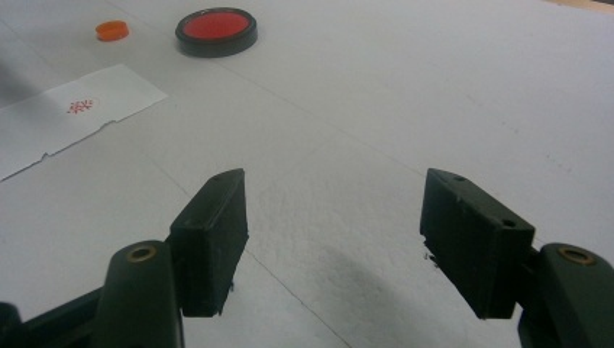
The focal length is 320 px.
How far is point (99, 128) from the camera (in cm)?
19.9
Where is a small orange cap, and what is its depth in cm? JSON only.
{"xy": [112, 31], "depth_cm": 27.9}
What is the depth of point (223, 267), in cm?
7.6
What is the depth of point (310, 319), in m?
0.122
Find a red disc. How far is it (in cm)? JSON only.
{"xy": [216, 25], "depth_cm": 26.9}
